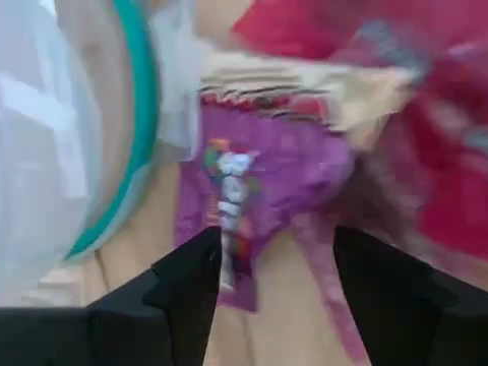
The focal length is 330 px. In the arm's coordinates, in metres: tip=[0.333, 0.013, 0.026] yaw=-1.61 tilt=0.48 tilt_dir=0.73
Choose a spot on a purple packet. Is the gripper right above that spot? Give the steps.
Purple packet: at (253, 195)
Spot straight below the gripper: (296, 232)
Gap right in the picture ≈ -0.011 m
Gap up in the picture ≈ 0.015 m
Picture right, in the arm's axes = (cos(yaw), sin(yaw)) = (cos(-1.61), sin(-1.61)) = (-0.039, -0.999)
Picture up, in the arm's axes = (-sin(yaw), cos(yaw)) = (0.999, -0.039)
Move = gap right × picture right + gap up × picture up = -0.011 × (-0.039, -0.999) + 0.015 × (0.999, -0.039) = (0.015, 0.010) m
Goal = tip + move = (0.333, 0.013) + (0.015, 0.010) = (0.348, 0.023) m
Distance to move = √(0.015² + 0.010²) = 0.018 m
Lined up (within 0.02 m)? 0.018 < 0.02, so yes
